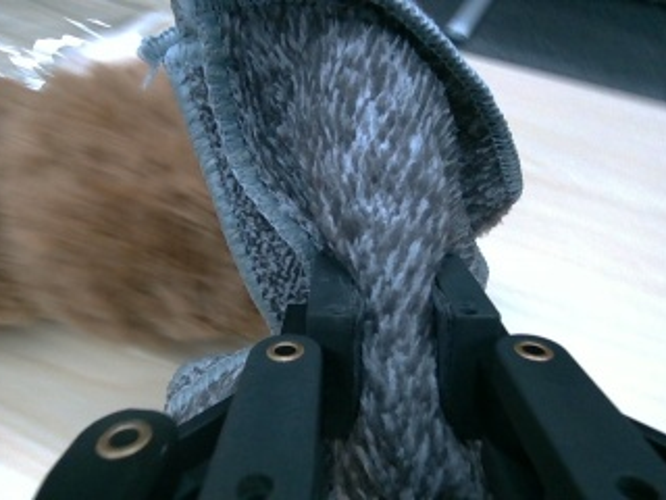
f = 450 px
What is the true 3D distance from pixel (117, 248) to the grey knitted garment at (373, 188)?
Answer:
4.9 inches
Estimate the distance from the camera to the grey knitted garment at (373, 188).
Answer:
3.5 inches
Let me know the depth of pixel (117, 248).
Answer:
6.9 inches
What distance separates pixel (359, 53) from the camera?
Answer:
3.7 inches
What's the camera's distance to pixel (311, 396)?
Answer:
2.4 inches
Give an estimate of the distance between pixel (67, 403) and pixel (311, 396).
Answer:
7.6 inches
